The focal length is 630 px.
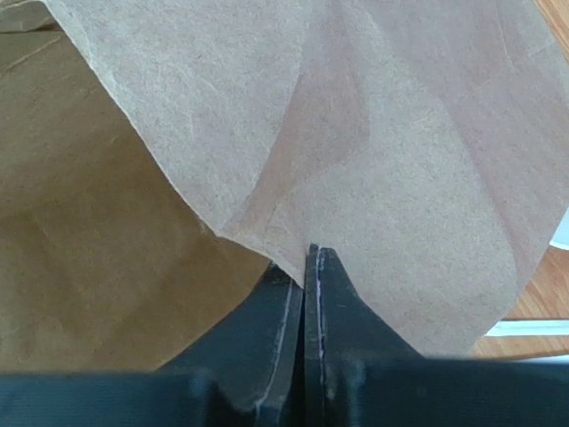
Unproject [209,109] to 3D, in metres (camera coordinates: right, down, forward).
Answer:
(-0.016, -0.022, 0.131)

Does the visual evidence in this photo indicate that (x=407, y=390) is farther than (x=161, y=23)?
No

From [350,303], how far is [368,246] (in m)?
0.06

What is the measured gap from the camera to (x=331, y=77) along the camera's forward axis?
15.8cm

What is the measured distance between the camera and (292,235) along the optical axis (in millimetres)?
142

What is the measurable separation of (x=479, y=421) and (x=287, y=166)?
114mm

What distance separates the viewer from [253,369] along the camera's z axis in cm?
7.7

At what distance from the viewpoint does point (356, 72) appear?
0.546 feet

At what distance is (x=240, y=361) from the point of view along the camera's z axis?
0.265 feet

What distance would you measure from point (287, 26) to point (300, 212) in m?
0.04

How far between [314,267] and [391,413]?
0.294 ft

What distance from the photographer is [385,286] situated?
159mm

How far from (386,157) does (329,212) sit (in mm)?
27

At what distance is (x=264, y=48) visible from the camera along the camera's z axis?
0.471ft

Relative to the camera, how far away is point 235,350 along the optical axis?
8.5cm

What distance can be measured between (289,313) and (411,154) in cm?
8.9

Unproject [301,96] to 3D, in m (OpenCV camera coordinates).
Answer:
(0.004, -0.028, 0.149)

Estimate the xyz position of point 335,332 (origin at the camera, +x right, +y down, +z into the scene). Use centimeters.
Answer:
(0.7, 1.7, 9.1)

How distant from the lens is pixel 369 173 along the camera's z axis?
6.45 inches
